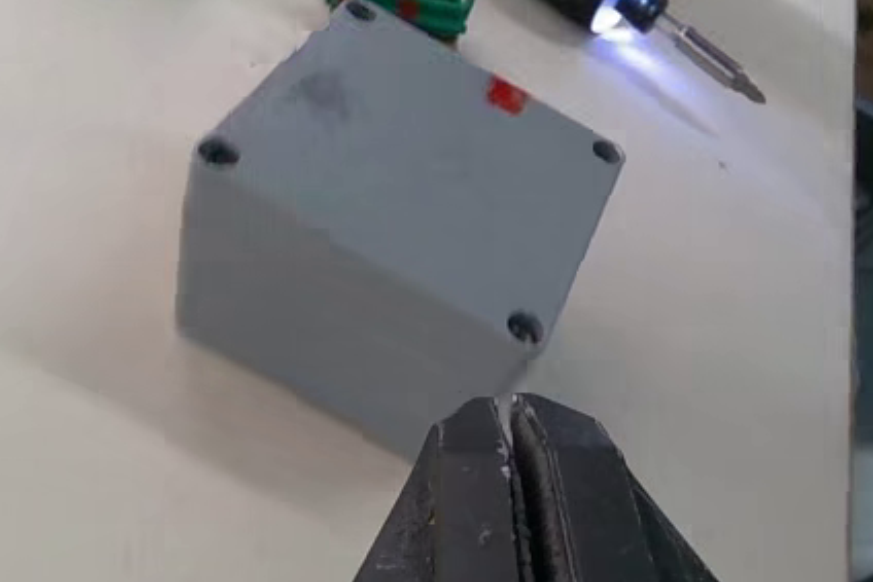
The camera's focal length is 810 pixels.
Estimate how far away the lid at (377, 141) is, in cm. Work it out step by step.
Actual size ≈ 7.5 cm
Endpoints: (269, 76), (578, 262)
Apparent size = √((578 − 269)² + (262 − 76)²) = 361 px
Distance = focal length × actual size / apparent size = 810 × 7.5 / 361 = 16.8 cm
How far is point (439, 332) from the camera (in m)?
0.157
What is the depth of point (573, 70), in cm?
30.5
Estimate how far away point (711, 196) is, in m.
0.294
